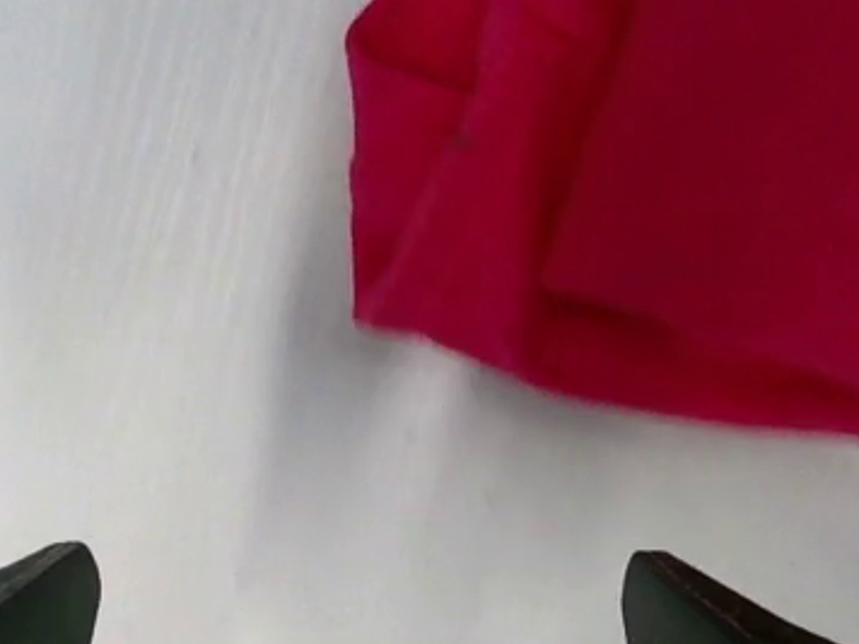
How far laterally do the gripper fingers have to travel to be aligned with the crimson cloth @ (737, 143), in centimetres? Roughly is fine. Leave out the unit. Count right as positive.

+6

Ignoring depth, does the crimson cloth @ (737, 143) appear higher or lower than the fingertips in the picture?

higher

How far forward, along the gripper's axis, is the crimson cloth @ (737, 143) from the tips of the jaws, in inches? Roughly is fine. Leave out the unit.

2

